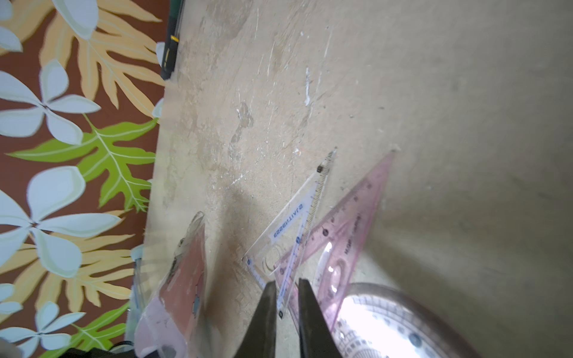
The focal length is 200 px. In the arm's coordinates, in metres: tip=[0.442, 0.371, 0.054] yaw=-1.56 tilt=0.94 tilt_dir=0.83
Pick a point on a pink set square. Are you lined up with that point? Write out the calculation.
Pink set square: at (343, 228)
Going straight down, the gripper lands at: (332, 273)
Offset right in the image ≈ 0.009 m
Offset up in the image ≈ 0.026 m
Image right, in the arm's axes = (cos(yaw), sin(yaw)) = (cos(-1.56), sin(-1.56)) = (0.011, -1.000)
Image up, in the arm's axes = (-sin(yaw), cos(yaw)) = (1.000, 0.011)
Move = offset right × image right + offset up × image up = 0.009 × (0.011, -1.000) + 0.026 × (1.000, 0.011) = (0.026, -0.009) m
New position = tip + move = (0.442, 0.371) + (0.026, -0.009) = (0.468, 0.362) m
Distance to move = √(0.026² + (-0.009)²) = 0.028 m
Lined up (within 0.02 m)? 0.028 ≥ 0.02, so no
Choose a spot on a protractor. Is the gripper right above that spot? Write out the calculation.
Protractor: at (387, 322)
Going straight down, the gripper lands at: (332, 273)
Offset right in the image ≈ 0.031 m
Offset up in the image ≈ -0.015 m
Image right, in the arm's axes = (cos(yaw), sin(yaw)) = (cos(-1.56), sin(-1.56)) = (0.011, -1.000)
Image up, in the arm's axes = (-sin(yaw), cos(yaw)) = (1.000, 0.011)
Move = offset right × image right + offset up × image up = 0.031 × (0.011, -1.000) + (-0.015) × (1.000, 0.011) = (-0.015, -0.031) m
New position = tip + move = (0.442, 0.371) + (-0.015, -0.031) = (0.427, 0.340) m
Distance to move = √((-0.015)² + (-0.031)²) = 0.034 m
Lined up (within 0.02 m)? 0.034 ≥ 0.02, so no
